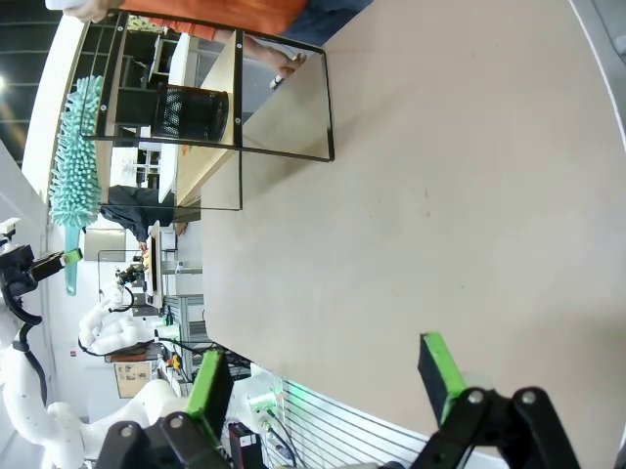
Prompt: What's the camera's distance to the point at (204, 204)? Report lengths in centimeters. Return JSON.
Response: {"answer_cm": 116.6}

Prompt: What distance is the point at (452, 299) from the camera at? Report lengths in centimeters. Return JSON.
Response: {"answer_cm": 34.8}

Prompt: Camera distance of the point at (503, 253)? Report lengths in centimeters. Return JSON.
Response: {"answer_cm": 29.8}

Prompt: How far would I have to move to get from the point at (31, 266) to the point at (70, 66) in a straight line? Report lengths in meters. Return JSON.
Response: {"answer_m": 6.095}

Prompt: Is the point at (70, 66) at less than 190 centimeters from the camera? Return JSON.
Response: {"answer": false}

